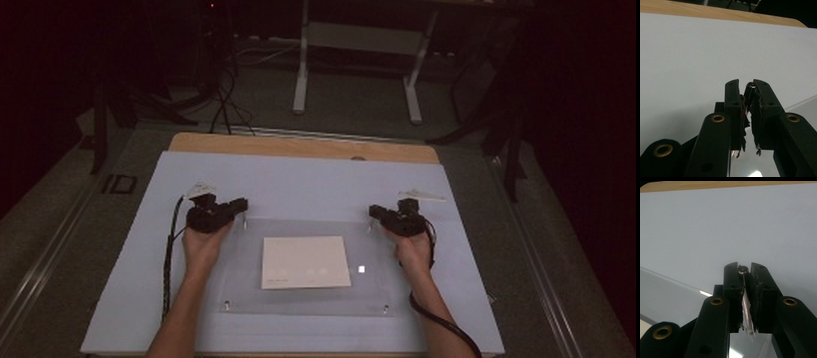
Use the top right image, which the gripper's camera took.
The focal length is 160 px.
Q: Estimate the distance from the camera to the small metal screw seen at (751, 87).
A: 9.9 centimeters
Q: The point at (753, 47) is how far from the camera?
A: 27.8 centimeters
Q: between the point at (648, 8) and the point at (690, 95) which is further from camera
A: The point at (648, 8)
